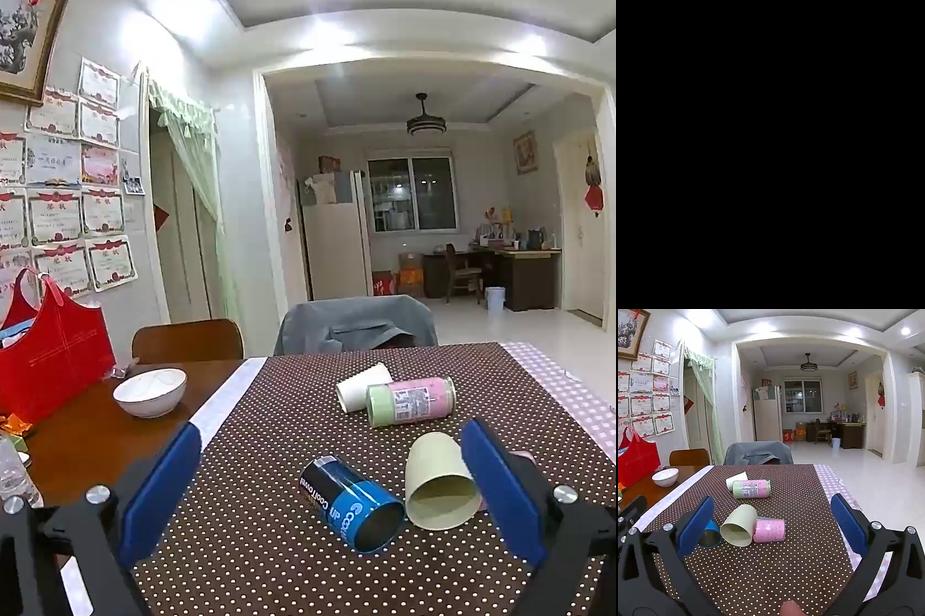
**I'd like the distance from the camera to the brown dotted tablecloth seen at (270, 567).
A: 161 millimetres
B: 99 millimetres
C: 262 millimetres**
C

**I'd like the distance from the camera to the red bag seen at (45, 346).
A: 670 millimetres
B: 989 millimetres
C: 308 millimetres
D: 454 millimetres**
A

**I'd like the distance from the camera to the blue cup seen at (351, 502).
A: 274 millimetres
B: 151 millimetres**
A

**I'd like the distance from the camera to the point at (176, 241).
A: 4687 millimetres
B: 2381 millimetres
C: 1210 millimetres
D: 9225 millimetres**
B

**I'd like the distance from the camera to the pink-and-green cup seen at (410, 399).
A: 220 millimetres
B: 472 millimetres**
B

**I'd like the distance from the camera to the point at (410, 217).
A: 22530 millimetres
B: 48098 millimetres
C: 10553 millimetres
D: 4943 millimetres**
D

